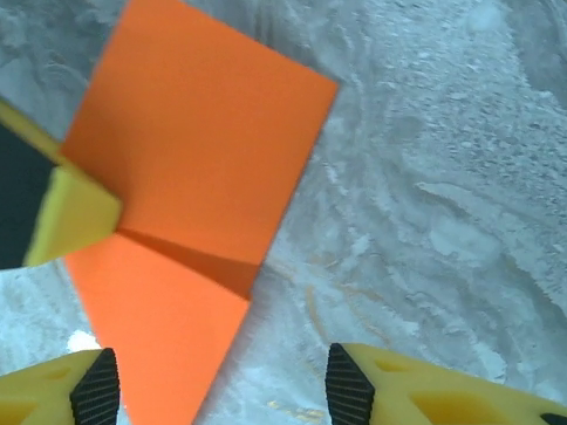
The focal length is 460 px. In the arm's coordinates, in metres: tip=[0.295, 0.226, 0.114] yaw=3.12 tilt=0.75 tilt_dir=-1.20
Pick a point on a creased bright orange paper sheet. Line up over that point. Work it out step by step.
Creased bright orange paper sheet: pixel (198, 123)
Where the gripper would land: (306, 335)
Offset right in the picture: about -0.033 m
Offset up in the picture: about 0.086 m
Picture right, in the arm's axes = (cos(yaw), sin(yaw)) = (cos(3.12), sin(3.12)) = (-1.000, 0.022)
Picture up, in the arm's axes = (-sin(yaw), cos(yaw)) = (-0.022, -1.000)
Move = offset right * picture right + offset up * picture up = -0.033 * (-1.000, 0.022) + 0.086 * (-0.022, -1.000) = (0.031, -0.087) m
Target = tip + move = (0.295, 0.226) + (0.031, -0.087) = (0.326, 0.139) m
Length of the move = sqrt(0.031^2 + (-0.087)^2) = 0.092 m
Lined up already (within 0.02 m)? 0.092 >= 0.02, so no
